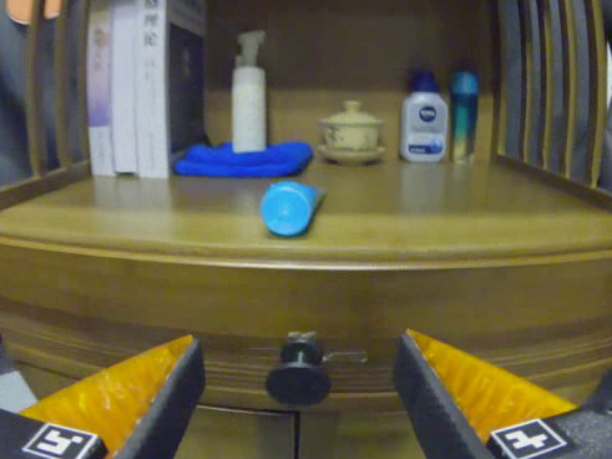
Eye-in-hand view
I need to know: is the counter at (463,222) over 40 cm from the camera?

No.

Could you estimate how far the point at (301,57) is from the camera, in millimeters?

Looks like 515 mm.

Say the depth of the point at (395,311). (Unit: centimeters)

22.8 cm.

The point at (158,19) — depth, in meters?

0.355 m or so.

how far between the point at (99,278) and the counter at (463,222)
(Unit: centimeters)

Roughly 25.3 cm in a straight line.

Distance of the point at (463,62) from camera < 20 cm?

No.

